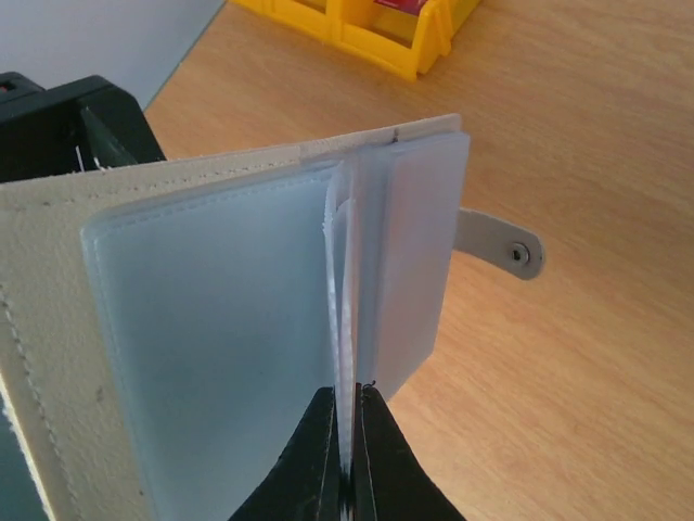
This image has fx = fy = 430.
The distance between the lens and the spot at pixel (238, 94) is 22.0 inches.
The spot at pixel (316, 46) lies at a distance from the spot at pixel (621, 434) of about 20.2 inches.
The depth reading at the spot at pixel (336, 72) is 20.0 inches.
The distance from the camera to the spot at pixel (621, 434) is 12.3 inches.
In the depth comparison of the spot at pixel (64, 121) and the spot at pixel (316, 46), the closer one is the spot at pixel (64, 121).
